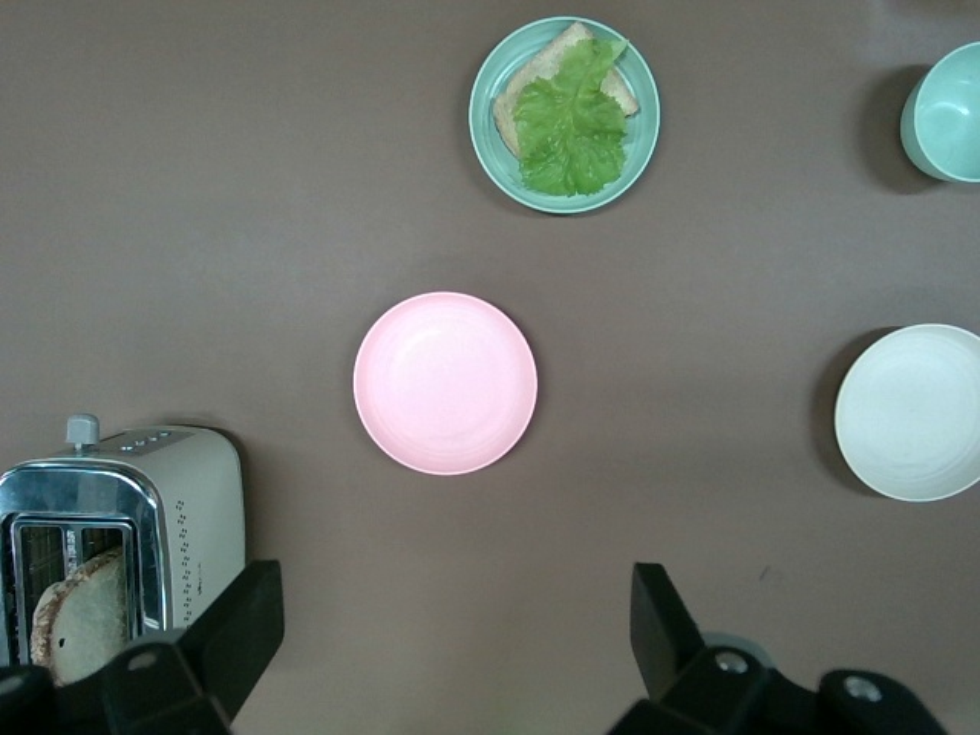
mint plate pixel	x=499, y=160
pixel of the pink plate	x=444, y=383
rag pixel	Not in view
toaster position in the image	x=130, y=521
